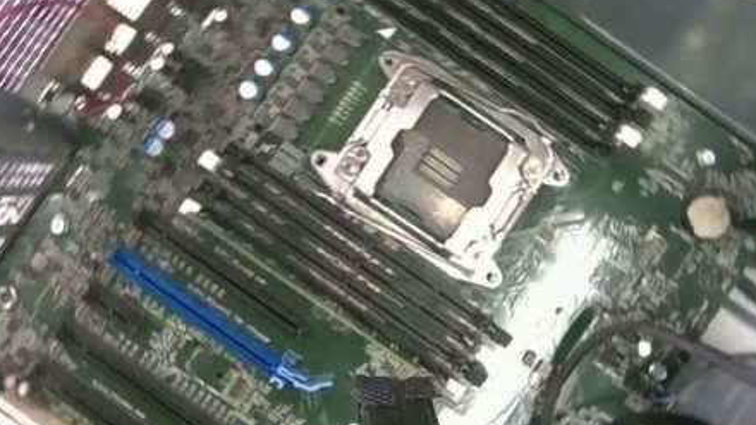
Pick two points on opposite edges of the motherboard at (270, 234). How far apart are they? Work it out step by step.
True size: about 25.9 cm
Edge pixels: (47, 73), (524, 418)
Size in the image = sqrt((524 - 47)^2 + (418 - 73)^2) = 589 px
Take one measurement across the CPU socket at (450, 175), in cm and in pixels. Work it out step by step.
True size: about 8.3 cm
Edge pixels: (365, 118), (516, 220)
Size in the image = sqrt((516 - 365)^2 + (220 - 118)^2) = 182 px
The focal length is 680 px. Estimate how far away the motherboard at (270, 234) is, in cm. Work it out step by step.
Depth = focal length * true size / size in the image = 680 * 25.9 / 589 = 29.9 cm
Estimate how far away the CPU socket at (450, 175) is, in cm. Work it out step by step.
Depth = focal length * true size / size in the image = 680 * 8.3 / 182 = 31.0 cm
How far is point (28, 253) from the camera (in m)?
0.310
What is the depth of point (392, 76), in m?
0.312
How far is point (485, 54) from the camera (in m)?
0.313
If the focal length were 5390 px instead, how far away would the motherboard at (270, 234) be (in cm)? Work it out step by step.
Depth = focal length * true size / size in the image = 5390 * 25.9 / 589 = 237.0 cm
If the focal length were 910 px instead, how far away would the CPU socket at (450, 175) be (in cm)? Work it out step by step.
Depth = focal length * true size / size in the image = 910 * 8.3 / 182 = 41.5 cm
